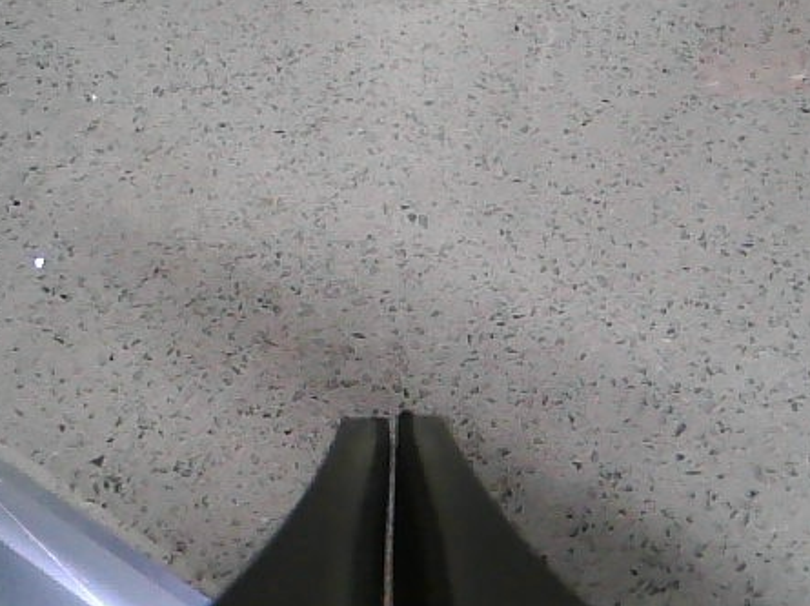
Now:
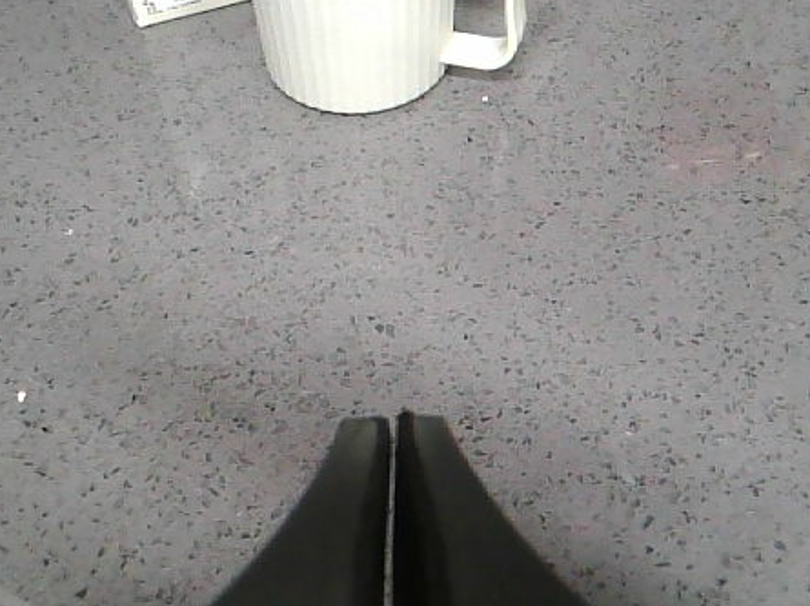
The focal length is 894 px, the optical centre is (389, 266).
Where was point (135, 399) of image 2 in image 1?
[157, 272]
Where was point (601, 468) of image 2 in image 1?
[635, 373]
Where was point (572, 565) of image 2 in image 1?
[599, 466]
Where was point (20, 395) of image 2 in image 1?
[39, 261]
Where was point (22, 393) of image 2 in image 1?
[41, 259]
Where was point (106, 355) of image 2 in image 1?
[128, 227]
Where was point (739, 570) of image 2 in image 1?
[772, 483]
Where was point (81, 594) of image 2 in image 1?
[96, 461]
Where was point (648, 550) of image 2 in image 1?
[679, 457]
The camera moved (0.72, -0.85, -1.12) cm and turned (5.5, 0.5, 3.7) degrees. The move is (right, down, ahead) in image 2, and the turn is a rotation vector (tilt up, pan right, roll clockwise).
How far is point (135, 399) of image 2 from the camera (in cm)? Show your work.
In image 1: (157, 272)
Lens distortion: small
Corrected for the turn = (157, 272) rotated by (-5.5, -0.5, -3.7) degrees = (151, 374)
Disparity in y = 374 − 399 = -25 px
Pixels from centre = 374 − 266 = 108 px
Depth = (focal length × move down − pixels from centre × move ahead) / disparity = (894 × (-0.85) − 108 × (-1.12)) / (-25) = (-759.9 − (-120.96)) / (-25) = -638.94 / (-25) = 25.6 cm
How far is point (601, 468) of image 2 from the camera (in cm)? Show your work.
In image 1: (635, 373)
Lens distortion: small
Corrected for the turn = (635, 373) rotated by (-5.5, -0.5, -3.7) degrees = (640, 445)
Disparity in x = 640 − 601 = 39 px
Pixels from centre = 640 − 389 = 251 px
Depth = (focal length × move right − pixels from centre × move ahead) / disparity = (894 × 0.72 − 251 × (-1.12)) / 39 = (643.68 − (-281.12)) / 39 = 924.8 / 39 = 23.7 cm
